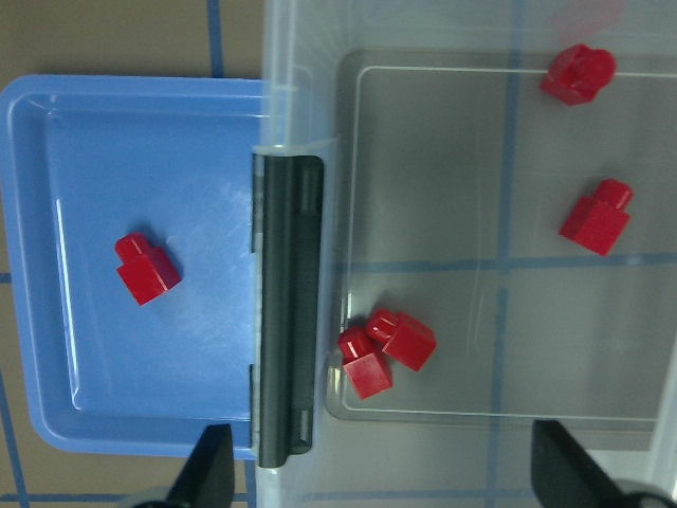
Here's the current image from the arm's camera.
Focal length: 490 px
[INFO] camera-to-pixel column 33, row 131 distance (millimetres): 402
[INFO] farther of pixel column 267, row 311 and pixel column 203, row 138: pixel column 203, row 138
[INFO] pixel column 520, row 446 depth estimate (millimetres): 469
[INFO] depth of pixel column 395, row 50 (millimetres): 389
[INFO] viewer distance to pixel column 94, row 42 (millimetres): 393
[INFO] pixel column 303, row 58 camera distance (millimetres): 258
